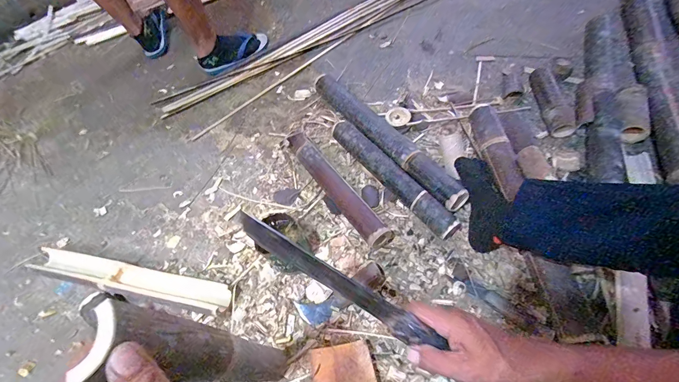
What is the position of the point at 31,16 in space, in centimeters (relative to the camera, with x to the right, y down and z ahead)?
(-130.0, -73.7, 136.7)

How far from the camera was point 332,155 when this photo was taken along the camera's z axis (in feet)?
3.058

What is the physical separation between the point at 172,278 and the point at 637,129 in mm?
1152

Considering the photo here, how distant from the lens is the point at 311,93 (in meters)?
1.075

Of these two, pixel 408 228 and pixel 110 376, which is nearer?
pixel 110 376

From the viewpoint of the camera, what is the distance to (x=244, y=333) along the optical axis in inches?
26.90

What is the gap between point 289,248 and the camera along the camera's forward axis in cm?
36.8

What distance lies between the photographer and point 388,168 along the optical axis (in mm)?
815

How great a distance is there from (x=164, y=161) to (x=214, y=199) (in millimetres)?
226

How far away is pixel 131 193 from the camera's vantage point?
902mm

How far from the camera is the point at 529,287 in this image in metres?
0.673

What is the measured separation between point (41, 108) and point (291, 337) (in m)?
1.197

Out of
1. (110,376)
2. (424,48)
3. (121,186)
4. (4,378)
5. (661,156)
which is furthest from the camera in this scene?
(424,48)

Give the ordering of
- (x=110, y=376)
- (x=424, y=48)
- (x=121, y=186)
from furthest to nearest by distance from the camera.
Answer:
(x=424, y=48), (x=121, y=186), (x=110, y=376)

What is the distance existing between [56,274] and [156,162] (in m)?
0.362

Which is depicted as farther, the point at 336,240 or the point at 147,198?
the point at 147,198

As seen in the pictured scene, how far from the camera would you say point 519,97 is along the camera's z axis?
0.945 metres

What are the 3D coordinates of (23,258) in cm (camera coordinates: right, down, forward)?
(-80.0, 17.2, 82.1)

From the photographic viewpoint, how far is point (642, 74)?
0.857 m

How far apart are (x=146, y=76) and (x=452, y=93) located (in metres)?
1.067

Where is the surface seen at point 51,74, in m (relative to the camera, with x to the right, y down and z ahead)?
(-1.086, -0.440, 1.222)

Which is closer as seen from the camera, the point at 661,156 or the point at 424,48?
the point at 661,156

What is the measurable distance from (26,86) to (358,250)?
136.9cm
